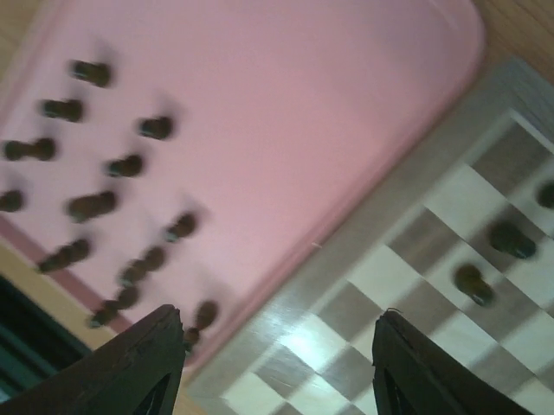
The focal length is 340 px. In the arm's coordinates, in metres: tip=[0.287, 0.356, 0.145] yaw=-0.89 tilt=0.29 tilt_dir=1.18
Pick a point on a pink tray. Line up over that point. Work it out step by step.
Pink tray: at (299, 98)
Spot straight below the gripper: (310, 221)
Gap right in the image ≈ -0.009 m
Gap up in the image ≈ 0.076 m
Image right, in the arm's axes = (cos(yaw), sin(yaw)) = (cos(-0.89), sin(-0.89)) = (0.629, -0.777)
Image up, in the arm's axes = (-sin(yaw), cos(yaw)) = (0.777, 0.629)
Move = gap right × image right + gap up × image up = -0.009 × (0.629, -0.777) + 0.076 × (0.777, 0.629) = (0.053, 0.055) m
New position = tip + move = (0.287, 0.356) + (0.053, 0.055) = (0.340, 0.411) m
Distance to move = √(0.053² + 0.055²) = 0.076 m
Lined up before moving (within 0.02 m)? 0.076 ≥ 0.02, so no
